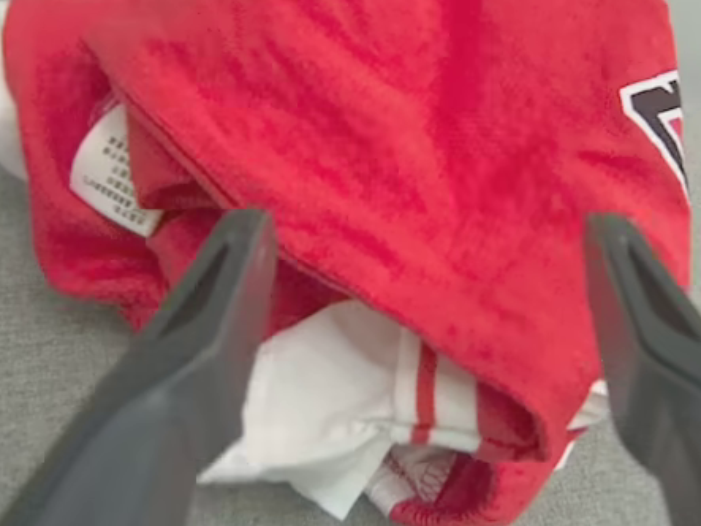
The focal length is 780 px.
I'm checking: the clothing at (399, 108) further than 0.09 m from the camera?
A) No
B) Yes
B
Please report the distance between the lens and the spot at pixel (475, 67).
A) 0.11 m
B) 0.29 m
C) 0.18 m
C
Where along the depth axis is the spot at pixel (329, 124), counting from the camera?
A) 0.05 m
B) 0.17 m
C) 0.03 m
D) 0.09 m
B
Say how far the spot at pixel (475, 67) is from the clothing at (399, 108).
A) 0.02 m
B) 0.01 m
A
Let me know the depth of the spot at pixel (534, 195).
A) 0.11 m
B) 0.17 m
B
